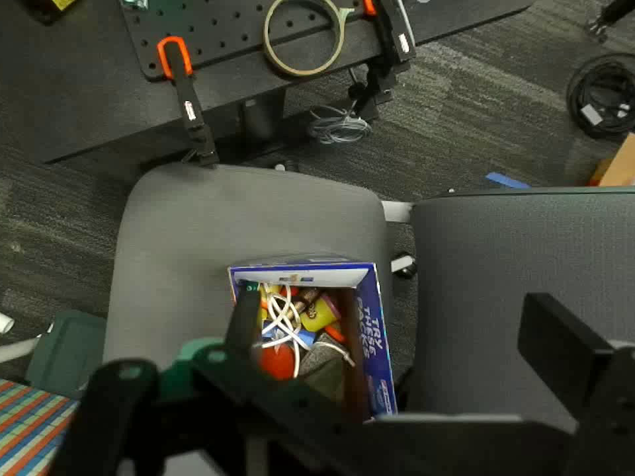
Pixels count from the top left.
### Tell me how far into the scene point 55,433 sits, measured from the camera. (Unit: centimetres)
88.9 cm

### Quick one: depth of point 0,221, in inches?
47.8 in

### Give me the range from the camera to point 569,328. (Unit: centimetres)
13.3 cm

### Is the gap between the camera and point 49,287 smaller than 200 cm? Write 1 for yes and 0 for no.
1

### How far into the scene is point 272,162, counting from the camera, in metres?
1.250 m

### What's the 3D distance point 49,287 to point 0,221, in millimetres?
208 mm

